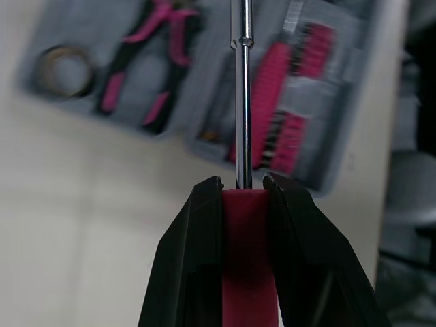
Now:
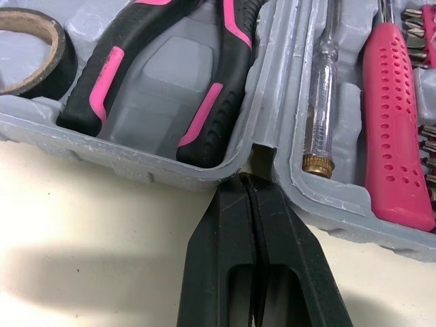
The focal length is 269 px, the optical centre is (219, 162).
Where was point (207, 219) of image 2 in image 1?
on the gripper
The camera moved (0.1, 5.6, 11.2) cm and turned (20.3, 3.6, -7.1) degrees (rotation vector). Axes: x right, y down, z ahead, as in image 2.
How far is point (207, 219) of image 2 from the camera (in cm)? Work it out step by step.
In image 1: it moves with the camera, so can't triangulate
Depth ≈ 7.3 cm
